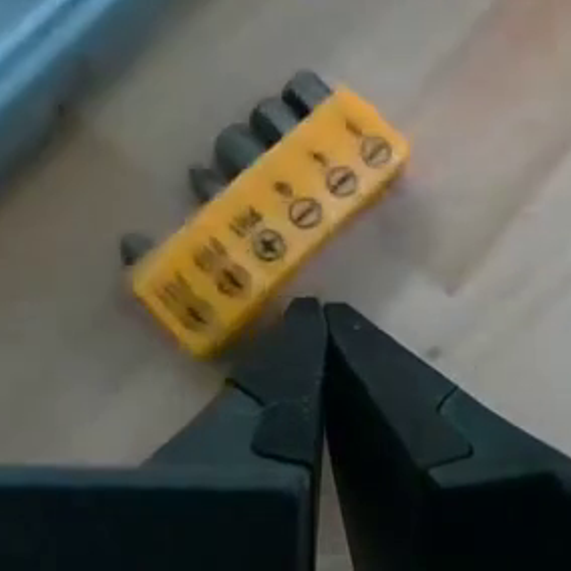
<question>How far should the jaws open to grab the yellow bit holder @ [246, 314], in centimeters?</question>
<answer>~1.7cm.</answer>
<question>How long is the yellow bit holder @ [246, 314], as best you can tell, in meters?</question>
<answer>~0.050m.</answer>
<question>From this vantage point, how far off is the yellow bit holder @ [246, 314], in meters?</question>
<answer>~0.103m.</answer>
